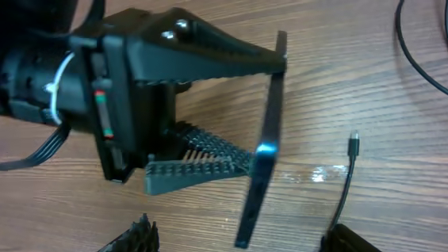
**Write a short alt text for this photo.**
A black robotic gripper reaches in over a wood-grain surface, with a slim dark object between its ribbed fingers.

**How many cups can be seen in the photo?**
There are no cups in the photo.

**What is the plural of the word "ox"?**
The plural of "ox" is "oxen".

**From the tips of the fingers, how far is it to the point near [349, 171]? Round it. Answer in a sentence.**
The distance from the fingertips to the point near [349, 171] is 0.24m.

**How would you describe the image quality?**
Low resolution and slightly soft

